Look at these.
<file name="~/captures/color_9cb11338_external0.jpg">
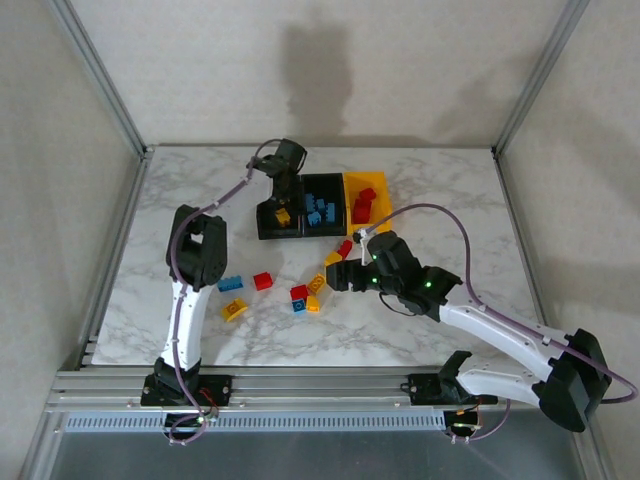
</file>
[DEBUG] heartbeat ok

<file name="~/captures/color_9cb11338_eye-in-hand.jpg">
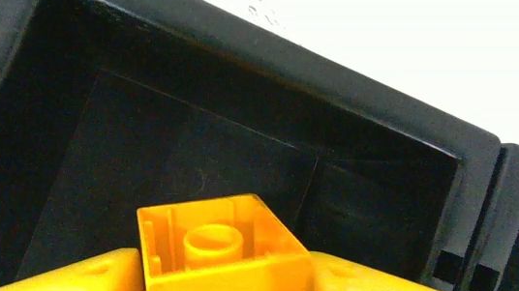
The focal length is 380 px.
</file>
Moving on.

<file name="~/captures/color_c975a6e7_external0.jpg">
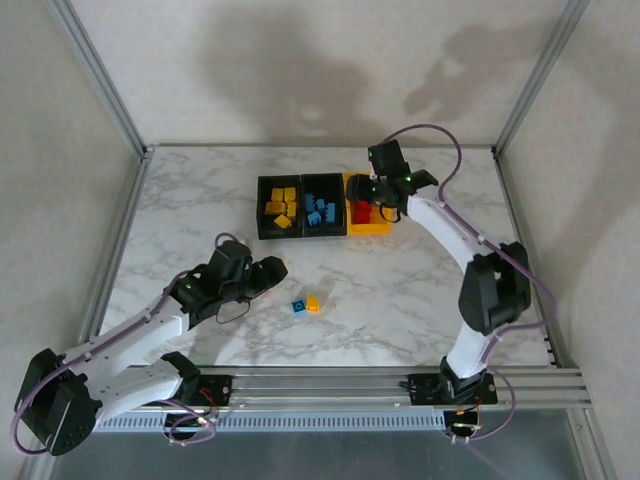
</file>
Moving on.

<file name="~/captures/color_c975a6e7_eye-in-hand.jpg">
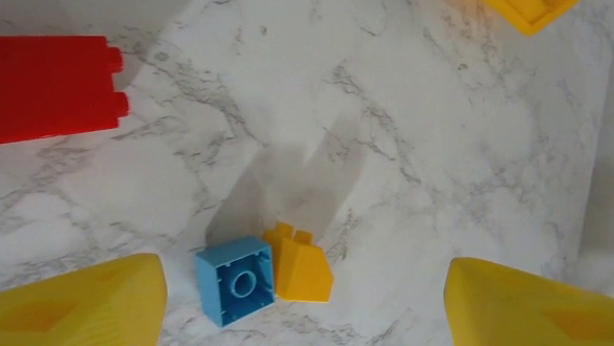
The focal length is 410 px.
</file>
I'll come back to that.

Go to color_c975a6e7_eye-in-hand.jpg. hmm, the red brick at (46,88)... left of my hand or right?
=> left
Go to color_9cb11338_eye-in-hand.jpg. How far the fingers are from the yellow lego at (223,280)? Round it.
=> approximately 2 centimetres
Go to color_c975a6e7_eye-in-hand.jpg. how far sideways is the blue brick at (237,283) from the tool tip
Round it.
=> left 3 centimetres
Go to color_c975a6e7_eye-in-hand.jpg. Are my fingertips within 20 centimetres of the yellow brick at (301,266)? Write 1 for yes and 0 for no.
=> 1
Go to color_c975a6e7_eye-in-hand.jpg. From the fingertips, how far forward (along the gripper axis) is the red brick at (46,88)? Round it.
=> approximately 5 centimetres
